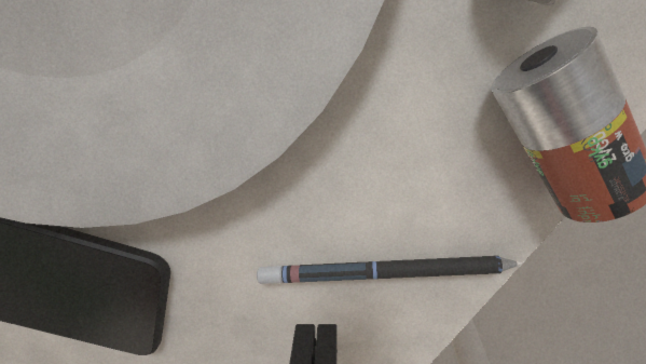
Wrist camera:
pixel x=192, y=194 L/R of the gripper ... left
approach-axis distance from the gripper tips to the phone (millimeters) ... 40
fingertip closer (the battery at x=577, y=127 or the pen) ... pen
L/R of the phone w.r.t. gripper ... left
